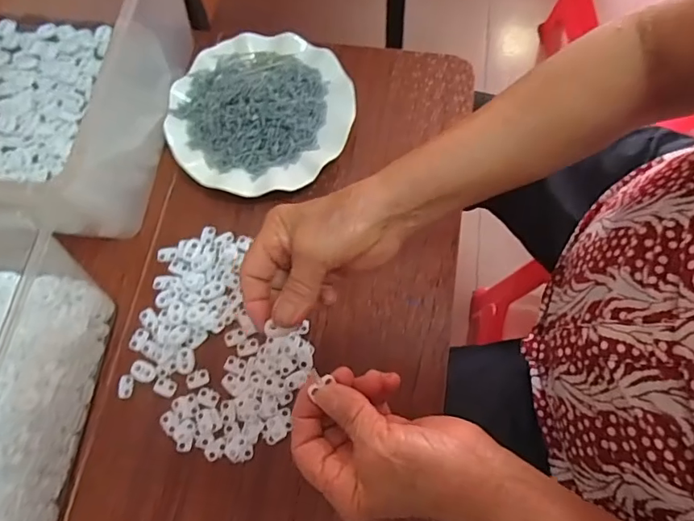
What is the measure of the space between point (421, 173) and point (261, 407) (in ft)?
0.777

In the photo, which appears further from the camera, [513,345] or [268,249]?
[513,345]

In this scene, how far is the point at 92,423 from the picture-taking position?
1.408 ft

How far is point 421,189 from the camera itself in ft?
1.045

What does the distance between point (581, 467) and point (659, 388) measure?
9.7 cm

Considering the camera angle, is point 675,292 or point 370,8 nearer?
point 675,292

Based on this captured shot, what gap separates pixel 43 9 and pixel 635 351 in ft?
2.273

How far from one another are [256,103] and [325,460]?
0.337 m

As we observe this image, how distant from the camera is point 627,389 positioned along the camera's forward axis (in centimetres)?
28.8

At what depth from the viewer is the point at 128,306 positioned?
462 millimetres

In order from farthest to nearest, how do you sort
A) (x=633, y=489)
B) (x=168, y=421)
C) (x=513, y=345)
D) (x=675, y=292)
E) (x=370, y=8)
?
(x=370, y=8) → (x=513, y=345) → (x=168, y=421) → (x=633, y=489) → (x=675, y=292)

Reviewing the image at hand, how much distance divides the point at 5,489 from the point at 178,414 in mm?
123

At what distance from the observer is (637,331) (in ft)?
0.950

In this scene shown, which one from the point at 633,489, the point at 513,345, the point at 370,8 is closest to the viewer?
the point at 633,489

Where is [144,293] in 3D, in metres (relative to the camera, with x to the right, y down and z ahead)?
(-0.186, 0.031, 0.465)

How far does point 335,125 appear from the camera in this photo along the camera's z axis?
497 mm

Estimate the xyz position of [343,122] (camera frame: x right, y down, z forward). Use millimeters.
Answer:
(-3, -136, 493)

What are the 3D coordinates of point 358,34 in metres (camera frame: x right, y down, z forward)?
(0.038, -0.757, 1.674)

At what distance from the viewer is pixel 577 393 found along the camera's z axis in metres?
0.335

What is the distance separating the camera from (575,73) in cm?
31.7

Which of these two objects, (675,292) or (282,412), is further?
(282,412)

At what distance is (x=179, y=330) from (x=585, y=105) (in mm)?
362

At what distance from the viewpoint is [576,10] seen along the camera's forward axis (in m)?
1.037
